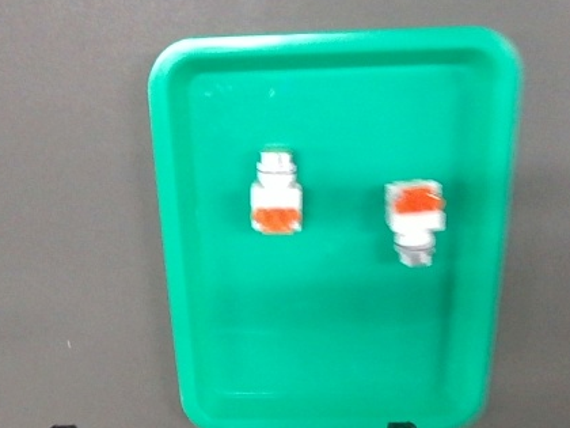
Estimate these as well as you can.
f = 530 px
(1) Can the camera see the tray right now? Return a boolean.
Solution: true
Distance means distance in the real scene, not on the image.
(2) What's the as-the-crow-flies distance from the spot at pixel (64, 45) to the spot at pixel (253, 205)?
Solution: The vector from the spot at pixel (64, 45) to the spot at pixel (253, 205) has a length of 0.190 meters.
